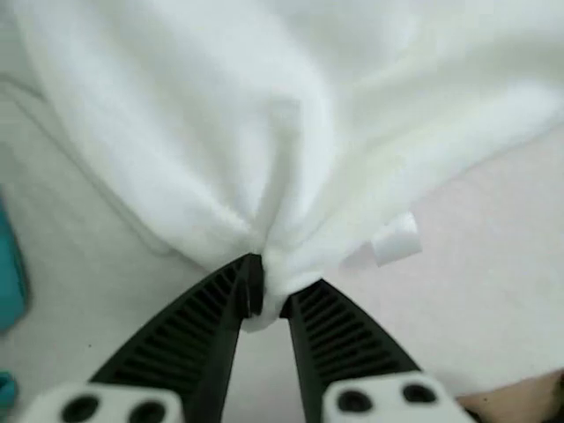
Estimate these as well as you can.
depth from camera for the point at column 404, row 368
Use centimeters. Approximately 9.8 cm
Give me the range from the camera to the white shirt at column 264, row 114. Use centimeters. Approximately 14.1 cm
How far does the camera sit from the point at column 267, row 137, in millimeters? Approximately 144 mm
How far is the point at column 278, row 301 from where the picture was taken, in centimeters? Approximately 13.6 cm
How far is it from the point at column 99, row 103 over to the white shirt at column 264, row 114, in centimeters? Approximately 5.8 cm
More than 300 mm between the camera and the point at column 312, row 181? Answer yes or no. No
